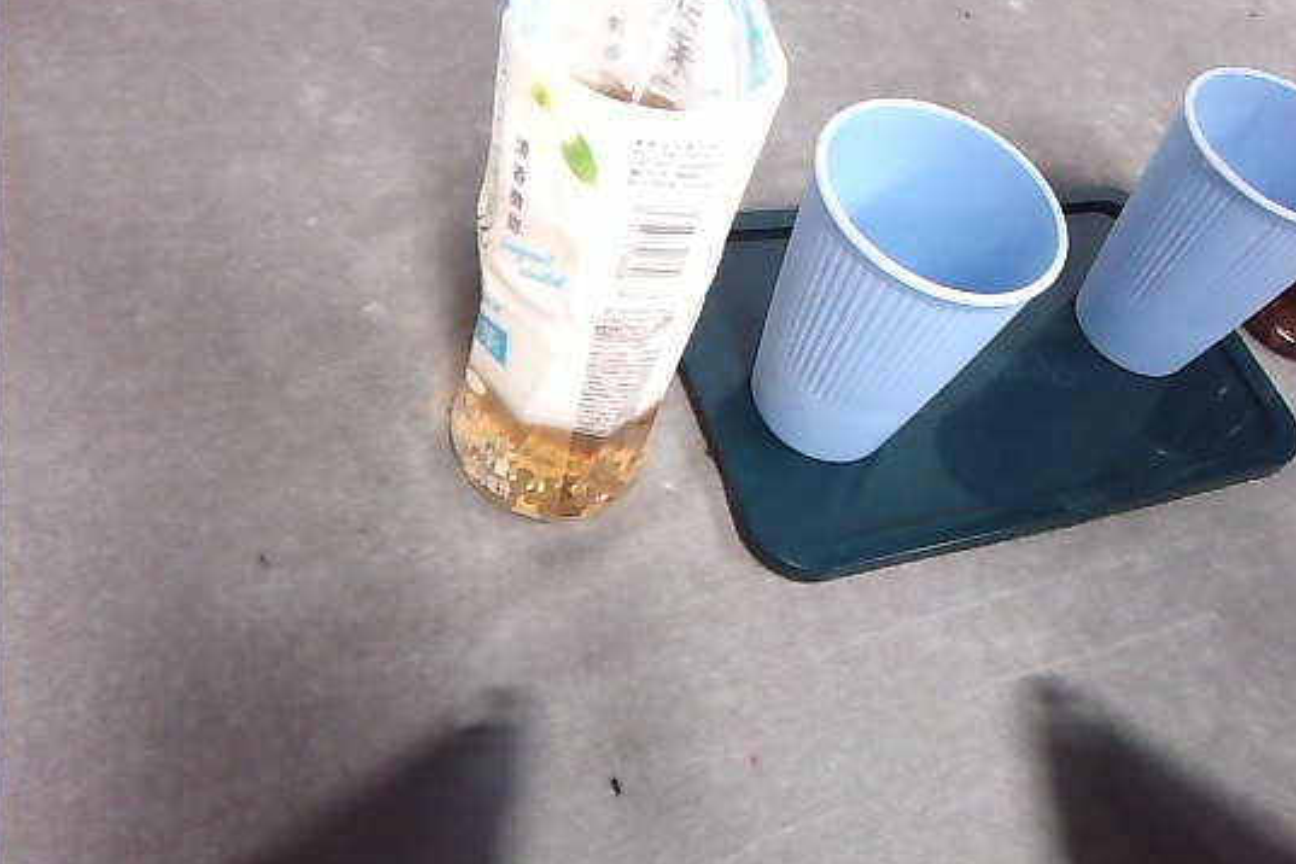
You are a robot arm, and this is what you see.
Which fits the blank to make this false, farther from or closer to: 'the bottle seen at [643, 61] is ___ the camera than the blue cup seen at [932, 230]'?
Farther from
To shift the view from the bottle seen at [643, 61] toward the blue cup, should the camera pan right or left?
Right
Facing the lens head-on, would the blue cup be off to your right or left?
Left
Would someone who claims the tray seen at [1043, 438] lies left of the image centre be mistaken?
Yes
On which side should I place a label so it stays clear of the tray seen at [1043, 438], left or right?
Left
